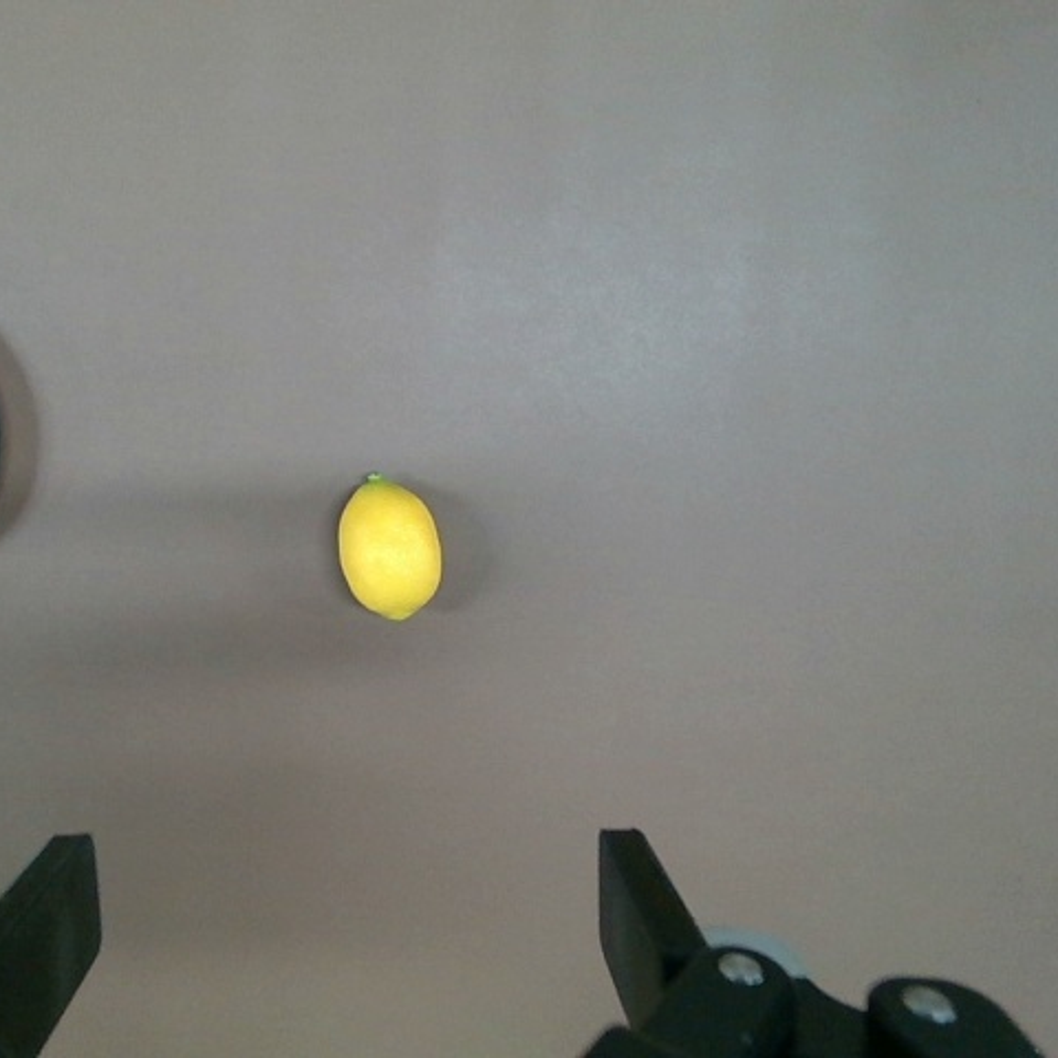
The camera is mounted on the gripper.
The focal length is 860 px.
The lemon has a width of 6.2 centimetres.
